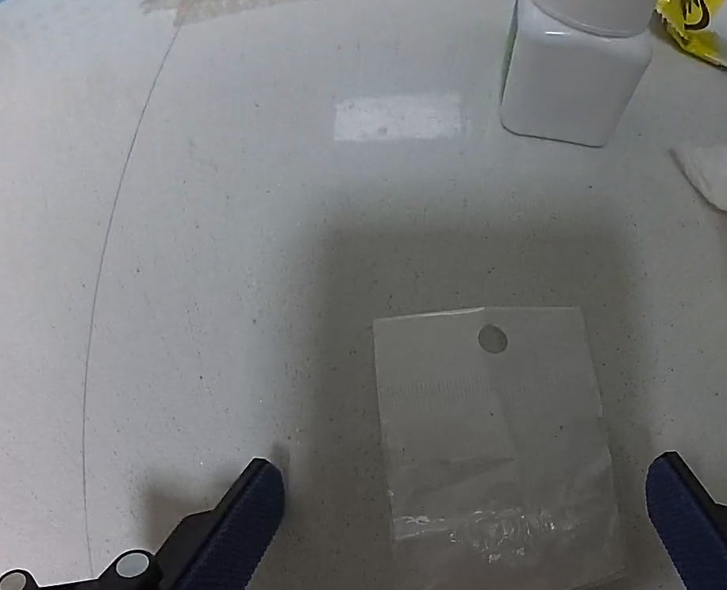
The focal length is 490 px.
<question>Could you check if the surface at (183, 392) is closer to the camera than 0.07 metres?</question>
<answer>no</answer>
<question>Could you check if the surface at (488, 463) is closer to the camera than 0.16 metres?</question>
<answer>yes</answer>
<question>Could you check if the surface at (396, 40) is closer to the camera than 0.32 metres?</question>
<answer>yes</answer>
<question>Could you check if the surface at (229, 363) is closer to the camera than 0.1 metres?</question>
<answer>no</answer>
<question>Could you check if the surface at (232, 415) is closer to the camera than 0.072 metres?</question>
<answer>no</answer>
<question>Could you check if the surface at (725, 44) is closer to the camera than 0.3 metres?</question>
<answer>yes</answer>
